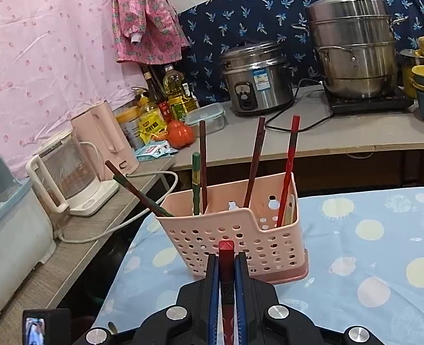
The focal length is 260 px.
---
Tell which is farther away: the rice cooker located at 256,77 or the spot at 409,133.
When the rice cooker located at 256,77 and the spot at 409,133 are compared by camera distance, the farther is the rice cooker located at 256,77.
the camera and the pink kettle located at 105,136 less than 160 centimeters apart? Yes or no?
Yes
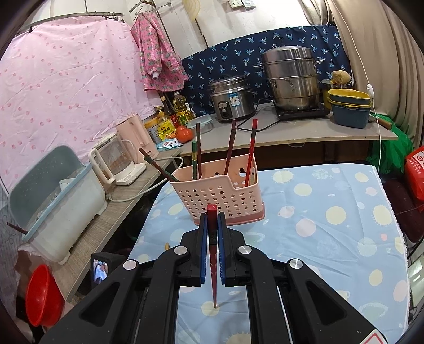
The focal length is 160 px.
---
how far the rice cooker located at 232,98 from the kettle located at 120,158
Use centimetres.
In the real scene, the rice cooker located at 232,98 and the kettle located at 120,158 are separated by 64.6 centimeters, point to point.
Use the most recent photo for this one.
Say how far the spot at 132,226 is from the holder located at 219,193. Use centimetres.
The real-world distance between the spot at 132,226 and the holder located at 219,193 is approximately 56.2 centimeters.
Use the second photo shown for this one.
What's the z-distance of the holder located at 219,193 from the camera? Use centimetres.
From where the picture was taken, the holder located at 219,193 is about 33.3 centimeters away.
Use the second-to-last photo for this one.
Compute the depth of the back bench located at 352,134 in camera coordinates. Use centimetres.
The back bench located at 352,134 appears at a camera distance of 59.8 centimeters.
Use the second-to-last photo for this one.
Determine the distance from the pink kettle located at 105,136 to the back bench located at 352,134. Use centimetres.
Measured point to point, the pink kettle located at 105,136 and the back bench located at 352,134 are 67.2 centimeters apart.
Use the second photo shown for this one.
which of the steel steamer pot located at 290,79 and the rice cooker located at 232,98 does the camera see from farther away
Checking the steel steamer pot located at 290,79 against the rice cooker located at 232,98, the farther from the camera turns out to be the rice cooker.
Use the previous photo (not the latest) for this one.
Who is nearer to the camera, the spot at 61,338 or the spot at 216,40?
Comparing the spot at 61,338 and the spot at 216,40, the smaller distance from the camera belongs to the spot at 61,338.
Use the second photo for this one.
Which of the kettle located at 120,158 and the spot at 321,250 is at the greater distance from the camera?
Of the kettle located at 120,158 and the spot at 321,250, the one with the larger depth is the kettle located at 120,158.
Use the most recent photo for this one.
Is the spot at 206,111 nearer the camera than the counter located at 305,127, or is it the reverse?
In the comparison between the spot at 206,111 and the counter located at 305,127, the closer to the camera is the counter located at 305,127.
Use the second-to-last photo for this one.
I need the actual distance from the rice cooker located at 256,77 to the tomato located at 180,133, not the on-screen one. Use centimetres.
Taking depth into account, the rice cooker located at 256,77 and the tomato located at 180,133 are 32.0 centimeters apart.
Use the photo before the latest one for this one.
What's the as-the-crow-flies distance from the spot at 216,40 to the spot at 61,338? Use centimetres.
The vector from the spot at 216,40 to the spot at 61,338 has a length of 120.5 centimeters.
